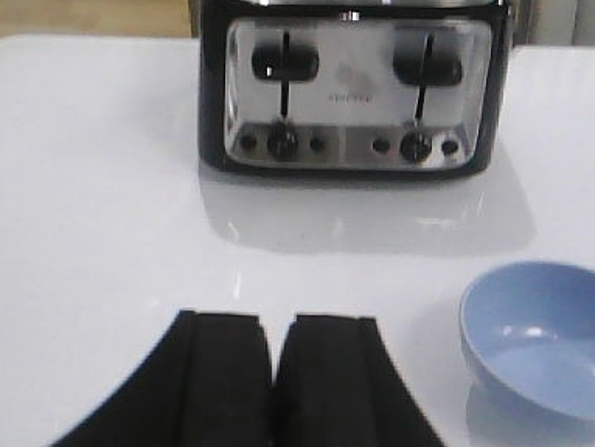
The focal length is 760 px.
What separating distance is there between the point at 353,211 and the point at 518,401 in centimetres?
25.5

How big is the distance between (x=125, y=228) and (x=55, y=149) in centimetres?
14.7

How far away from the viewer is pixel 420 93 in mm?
633

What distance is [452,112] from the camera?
0.645 metres

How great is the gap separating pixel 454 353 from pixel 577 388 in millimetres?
81

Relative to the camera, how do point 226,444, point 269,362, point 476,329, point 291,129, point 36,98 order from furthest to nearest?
1. point 36,98
2. point 291,129
3. point 476,329
4. point 269,362
5. point 226,444

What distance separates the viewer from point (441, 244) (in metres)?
0.633

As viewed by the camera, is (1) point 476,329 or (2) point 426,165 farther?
(2) point 426,165

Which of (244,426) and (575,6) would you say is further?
(575,6)

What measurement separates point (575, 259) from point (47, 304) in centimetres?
41.4

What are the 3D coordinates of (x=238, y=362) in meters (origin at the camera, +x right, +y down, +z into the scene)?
(-0.008, 0.019, 0.103)

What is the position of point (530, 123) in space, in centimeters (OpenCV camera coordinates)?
(24.1, -10.4, 79.3)

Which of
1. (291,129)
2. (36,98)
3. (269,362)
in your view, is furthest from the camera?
(36,98)

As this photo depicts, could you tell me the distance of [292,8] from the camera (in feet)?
1.923

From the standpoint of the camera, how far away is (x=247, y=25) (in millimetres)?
591

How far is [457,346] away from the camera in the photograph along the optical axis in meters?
0.545

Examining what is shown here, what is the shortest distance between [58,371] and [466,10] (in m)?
0.402

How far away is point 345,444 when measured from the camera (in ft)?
0.282

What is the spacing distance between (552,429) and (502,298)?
10.9 centimetres

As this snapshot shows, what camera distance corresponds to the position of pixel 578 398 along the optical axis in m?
0.511

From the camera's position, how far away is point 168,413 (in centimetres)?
8.9

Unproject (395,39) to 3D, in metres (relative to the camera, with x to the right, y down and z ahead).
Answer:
(0.077, -0.146, 0.600)

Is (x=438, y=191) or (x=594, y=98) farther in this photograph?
(x=594, y=98)
